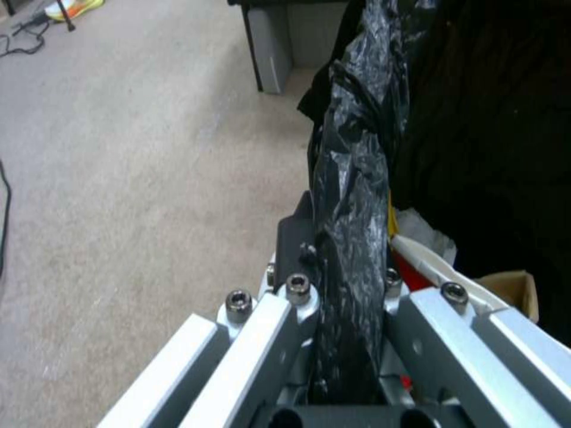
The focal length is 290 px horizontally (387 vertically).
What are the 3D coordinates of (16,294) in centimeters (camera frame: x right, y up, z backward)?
(-55.7, -12.3, -60.7)

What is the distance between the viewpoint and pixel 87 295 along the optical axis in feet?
1.885

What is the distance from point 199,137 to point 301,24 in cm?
35.7

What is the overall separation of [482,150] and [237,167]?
1.717 ft

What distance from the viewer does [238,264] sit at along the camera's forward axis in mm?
547

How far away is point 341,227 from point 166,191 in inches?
25.53

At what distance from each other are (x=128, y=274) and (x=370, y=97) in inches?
23.24

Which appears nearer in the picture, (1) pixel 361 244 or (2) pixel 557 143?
(1) pixel 361 244

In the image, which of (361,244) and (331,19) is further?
(331,19)

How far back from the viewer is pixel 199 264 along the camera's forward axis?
0.562 meters

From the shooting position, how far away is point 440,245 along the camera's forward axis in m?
0.276

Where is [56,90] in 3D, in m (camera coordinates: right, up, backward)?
(-0.838, 0.353, -1.069)

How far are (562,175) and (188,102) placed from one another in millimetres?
846

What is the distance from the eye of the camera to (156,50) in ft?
3.611

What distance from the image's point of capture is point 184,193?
669 millimetres

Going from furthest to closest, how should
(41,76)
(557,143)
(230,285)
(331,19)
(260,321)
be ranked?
(41,76), (331,19), (230,285), (557,143), (260,321)

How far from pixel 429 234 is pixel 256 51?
605 millimetres

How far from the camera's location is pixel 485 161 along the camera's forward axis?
9.50 inches

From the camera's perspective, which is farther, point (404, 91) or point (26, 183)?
point (26, 183)

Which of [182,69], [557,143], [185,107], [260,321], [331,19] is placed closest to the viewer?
[260,321]

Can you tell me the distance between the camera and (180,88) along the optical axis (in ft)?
3.020

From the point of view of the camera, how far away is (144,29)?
1.224 meters

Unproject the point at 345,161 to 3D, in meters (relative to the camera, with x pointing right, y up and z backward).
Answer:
(0.025, 0.016, -0.116)
